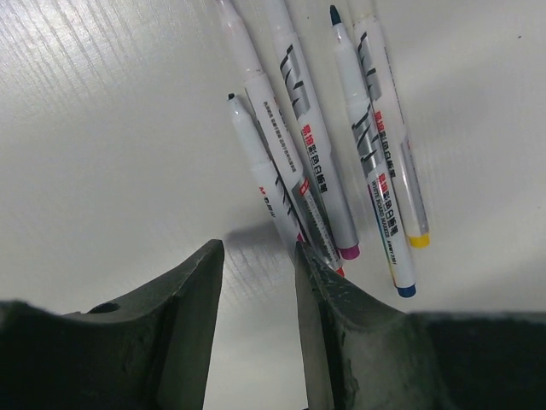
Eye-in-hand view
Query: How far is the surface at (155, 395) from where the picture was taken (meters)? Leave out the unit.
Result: 0.071
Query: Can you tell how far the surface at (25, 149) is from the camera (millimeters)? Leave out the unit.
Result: 137
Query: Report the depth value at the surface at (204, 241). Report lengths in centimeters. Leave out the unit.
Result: 15.6
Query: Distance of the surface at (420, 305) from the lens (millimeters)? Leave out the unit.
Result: 177
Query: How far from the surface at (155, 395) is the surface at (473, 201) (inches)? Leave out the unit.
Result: 6.1
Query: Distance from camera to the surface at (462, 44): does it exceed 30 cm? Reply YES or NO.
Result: NO
